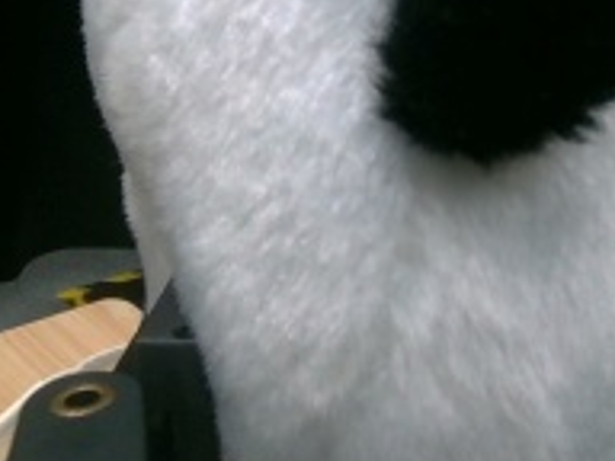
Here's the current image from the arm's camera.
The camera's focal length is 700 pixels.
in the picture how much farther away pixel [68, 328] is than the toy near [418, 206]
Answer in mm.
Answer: 648 mm farther.
